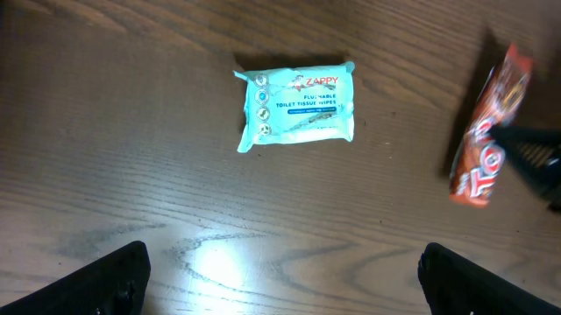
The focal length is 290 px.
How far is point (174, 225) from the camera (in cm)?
30.1
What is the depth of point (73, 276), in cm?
7.0
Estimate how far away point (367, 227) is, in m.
0.351
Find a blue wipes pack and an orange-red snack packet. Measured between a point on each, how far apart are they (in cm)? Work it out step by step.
Blue wipes pack: at (299, 108), depth ≈ 27.5 cm
Orange-red snack packet: at (479, 156), depth ≈ 33.0 cm
Difference in the image plane ≈ 21.9 cm
Depth difference = 33.0 − 27.5 = 5.5 cm
Straight-line distance = √(difference in the image plane² + depth difference²) = √(21.9² + 5.5²) = 22.6 cm
